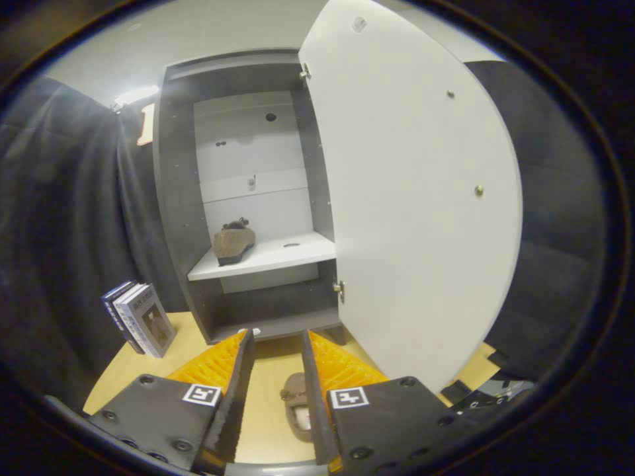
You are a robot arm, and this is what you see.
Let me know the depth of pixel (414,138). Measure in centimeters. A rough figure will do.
20 centimeters.
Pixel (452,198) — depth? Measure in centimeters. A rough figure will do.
17 centimeters.
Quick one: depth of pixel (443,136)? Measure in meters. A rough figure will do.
0.16 meters.
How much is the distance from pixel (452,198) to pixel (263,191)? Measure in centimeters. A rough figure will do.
58 centimeters.
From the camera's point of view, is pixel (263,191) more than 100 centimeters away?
No.
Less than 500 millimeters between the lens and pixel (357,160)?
Yes.
